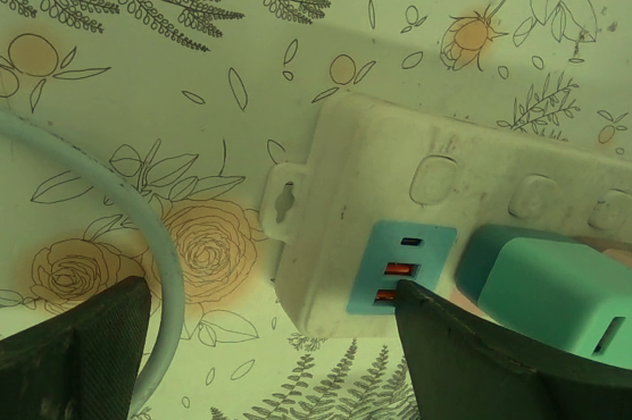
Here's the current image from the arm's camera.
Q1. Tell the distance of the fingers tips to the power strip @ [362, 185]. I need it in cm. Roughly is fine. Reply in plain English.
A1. That's about 5 cm.

